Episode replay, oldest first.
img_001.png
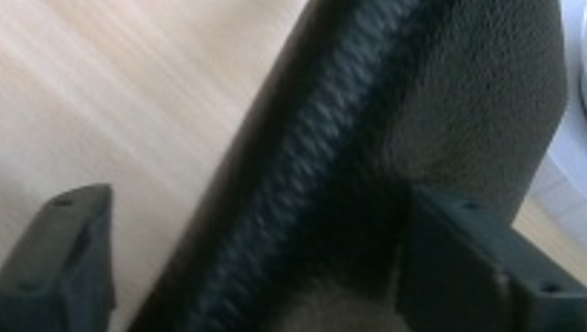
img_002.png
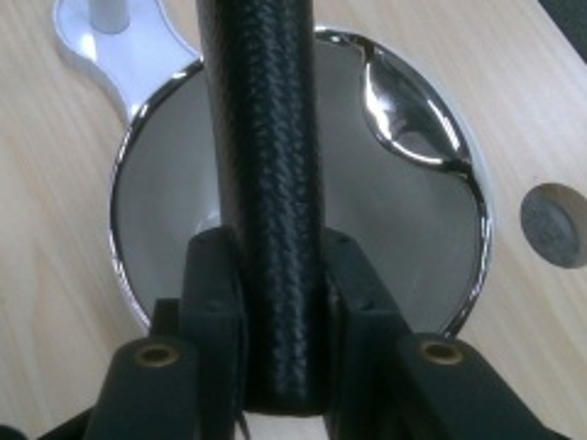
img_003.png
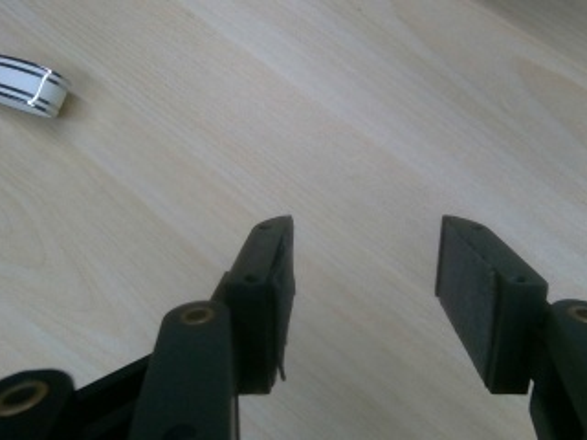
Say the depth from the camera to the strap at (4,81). approx. 17.5cm
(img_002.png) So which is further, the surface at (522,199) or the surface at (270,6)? the surface at (522,199)
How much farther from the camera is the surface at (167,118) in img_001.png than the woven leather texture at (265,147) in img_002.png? 8.9cm
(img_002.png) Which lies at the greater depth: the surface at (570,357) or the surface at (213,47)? the surface at (570,357)
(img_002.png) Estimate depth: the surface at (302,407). approx. 8.7cm
